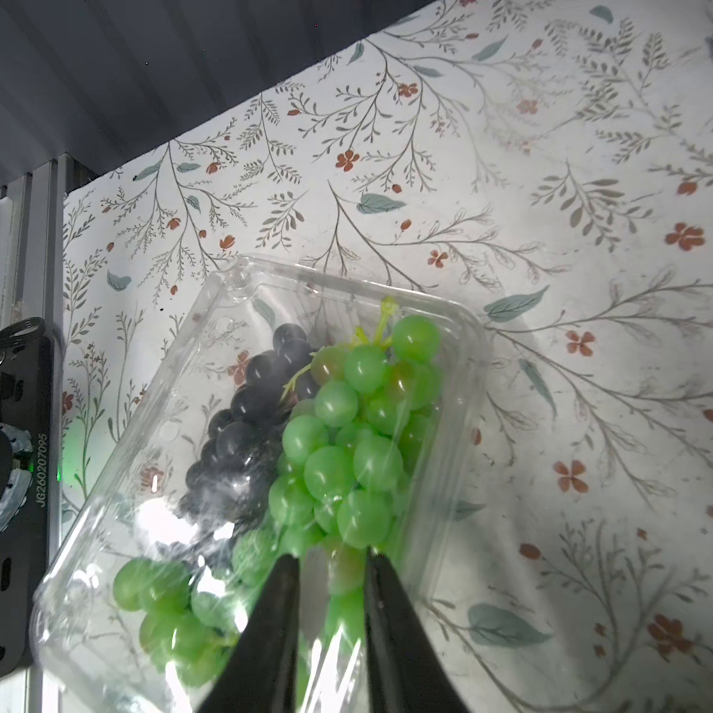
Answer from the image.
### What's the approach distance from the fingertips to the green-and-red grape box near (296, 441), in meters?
0.061 meters.

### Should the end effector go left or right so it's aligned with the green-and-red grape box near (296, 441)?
For the green-and-red grape box near (296, 441), it's left.

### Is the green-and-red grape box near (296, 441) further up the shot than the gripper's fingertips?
Yes.

